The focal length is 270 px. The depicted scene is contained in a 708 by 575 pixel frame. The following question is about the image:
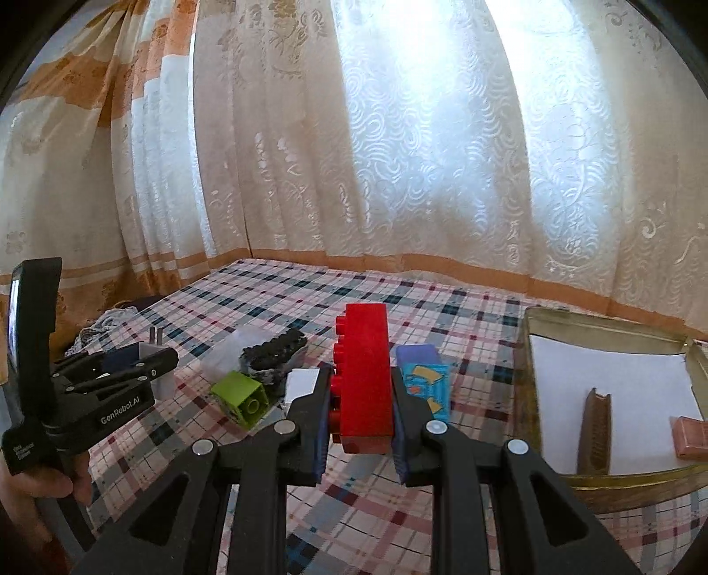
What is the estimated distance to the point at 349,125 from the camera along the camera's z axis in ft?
1.157

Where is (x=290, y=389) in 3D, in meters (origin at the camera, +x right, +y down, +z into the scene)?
(-0.054, 0.068, 0.208)

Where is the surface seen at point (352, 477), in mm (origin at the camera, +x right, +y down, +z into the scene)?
(-4, 119, 161)

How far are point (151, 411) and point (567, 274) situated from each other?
0.560 metres

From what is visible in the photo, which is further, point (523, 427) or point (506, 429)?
point (506, 429)

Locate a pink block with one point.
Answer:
[690, 438]

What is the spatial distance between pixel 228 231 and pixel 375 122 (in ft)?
1.467

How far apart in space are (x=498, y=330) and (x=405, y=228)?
226 millimetres

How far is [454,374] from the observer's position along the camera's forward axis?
246 millimetres

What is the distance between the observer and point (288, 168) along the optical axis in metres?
0.463

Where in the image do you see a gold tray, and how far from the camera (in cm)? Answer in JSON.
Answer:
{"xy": [529, 376], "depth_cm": 16.8}

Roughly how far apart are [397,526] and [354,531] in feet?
0.086

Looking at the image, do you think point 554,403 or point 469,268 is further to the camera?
point 469,268

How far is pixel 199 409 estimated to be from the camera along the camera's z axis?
0.709ft

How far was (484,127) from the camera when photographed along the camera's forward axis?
10.73 inches

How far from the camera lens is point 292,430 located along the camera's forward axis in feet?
0.249

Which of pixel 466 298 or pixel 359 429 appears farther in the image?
pixel 466 298

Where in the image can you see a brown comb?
(595, 431)

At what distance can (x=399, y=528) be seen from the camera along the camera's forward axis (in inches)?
4.82

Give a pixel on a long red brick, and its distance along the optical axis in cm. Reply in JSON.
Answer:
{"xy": [364, 376], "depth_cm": 10.1}

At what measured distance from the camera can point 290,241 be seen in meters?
0.550
